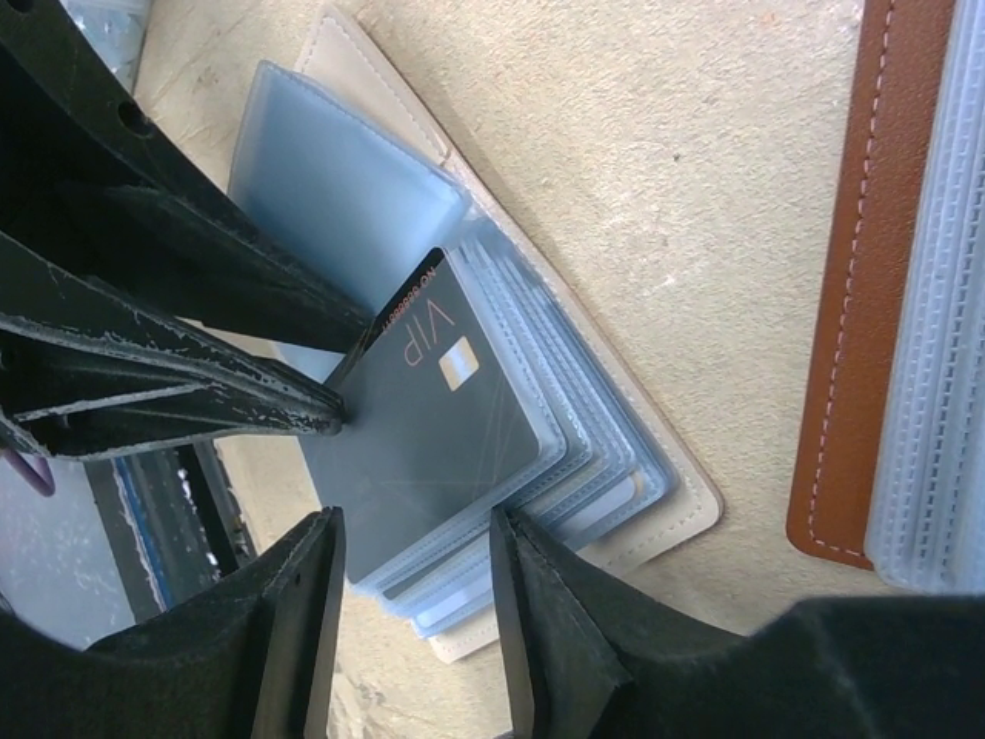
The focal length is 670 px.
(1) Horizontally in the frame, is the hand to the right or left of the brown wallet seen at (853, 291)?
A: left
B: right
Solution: A
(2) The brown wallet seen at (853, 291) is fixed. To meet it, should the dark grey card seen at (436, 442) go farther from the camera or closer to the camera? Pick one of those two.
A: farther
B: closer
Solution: B
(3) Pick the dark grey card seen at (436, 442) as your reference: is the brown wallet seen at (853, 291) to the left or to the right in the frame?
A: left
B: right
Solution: B
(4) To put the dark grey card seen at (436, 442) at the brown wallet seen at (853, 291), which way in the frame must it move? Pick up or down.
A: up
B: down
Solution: A
